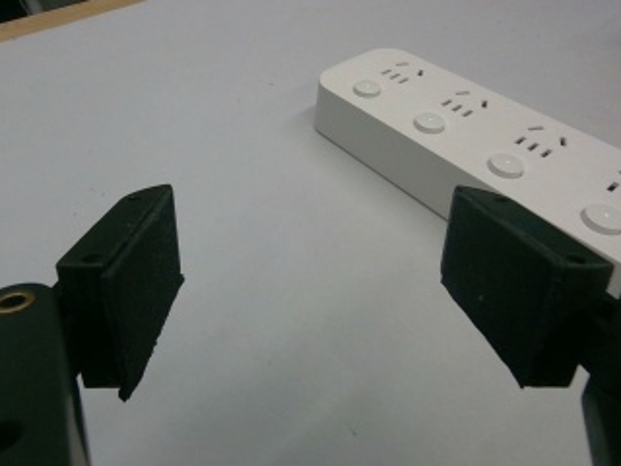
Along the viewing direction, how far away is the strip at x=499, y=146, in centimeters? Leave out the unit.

20.3

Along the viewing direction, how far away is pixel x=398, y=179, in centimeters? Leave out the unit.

22.4

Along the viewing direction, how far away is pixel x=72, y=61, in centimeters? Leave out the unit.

32.2

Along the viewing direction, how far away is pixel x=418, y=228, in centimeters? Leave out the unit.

20.8

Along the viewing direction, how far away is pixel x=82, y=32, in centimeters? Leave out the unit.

35.8

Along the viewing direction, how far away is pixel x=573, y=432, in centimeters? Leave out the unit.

14.6

